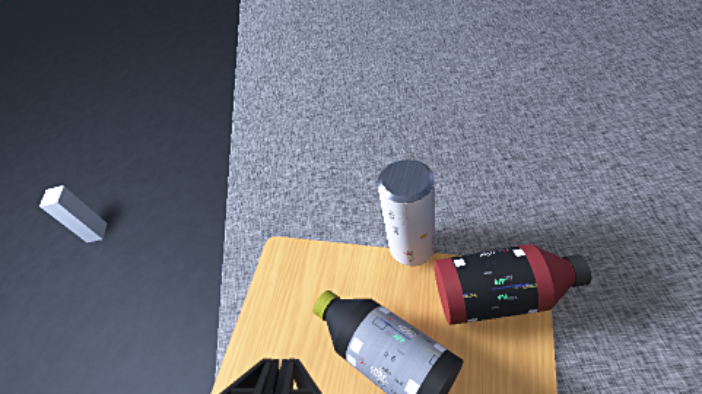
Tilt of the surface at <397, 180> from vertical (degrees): 90°
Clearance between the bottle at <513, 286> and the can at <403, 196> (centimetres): 1.9 cm
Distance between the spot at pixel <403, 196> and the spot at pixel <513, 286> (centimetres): 13.1 cm
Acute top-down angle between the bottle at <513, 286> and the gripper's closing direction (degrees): 4°
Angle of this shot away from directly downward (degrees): 38°
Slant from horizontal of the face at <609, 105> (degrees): 0°
